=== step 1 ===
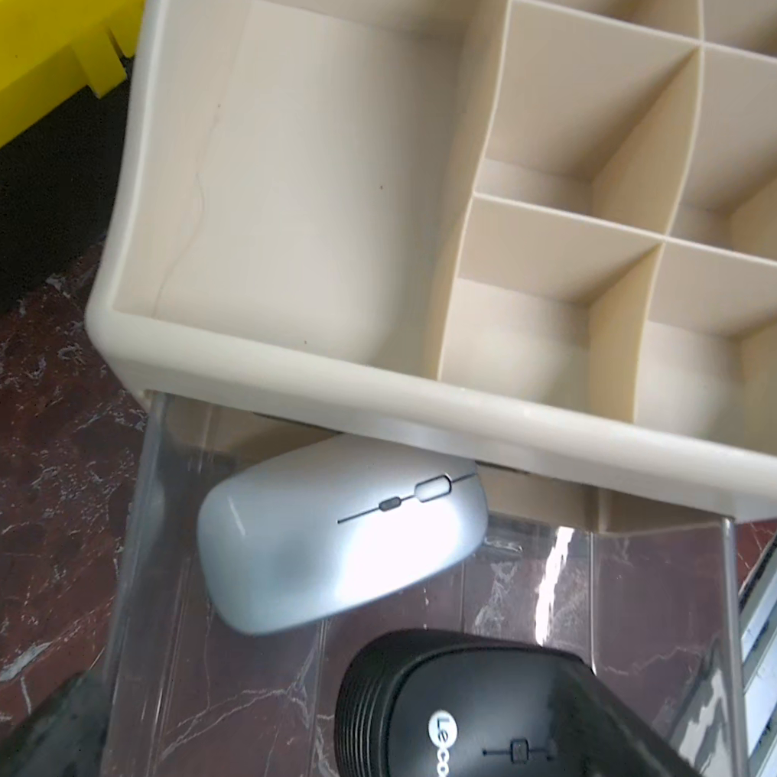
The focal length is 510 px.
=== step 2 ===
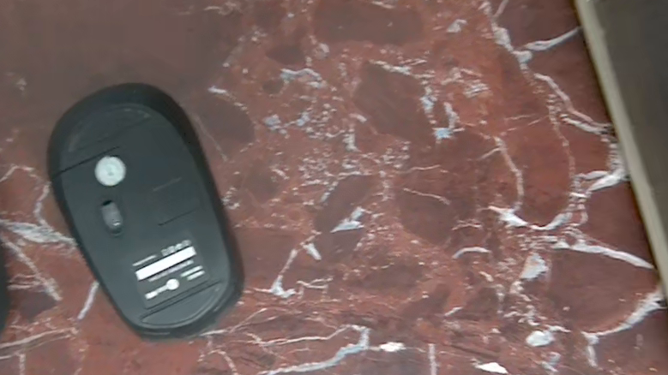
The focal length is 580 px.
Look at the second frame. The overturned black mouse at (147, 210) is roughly 5.7 cm across.
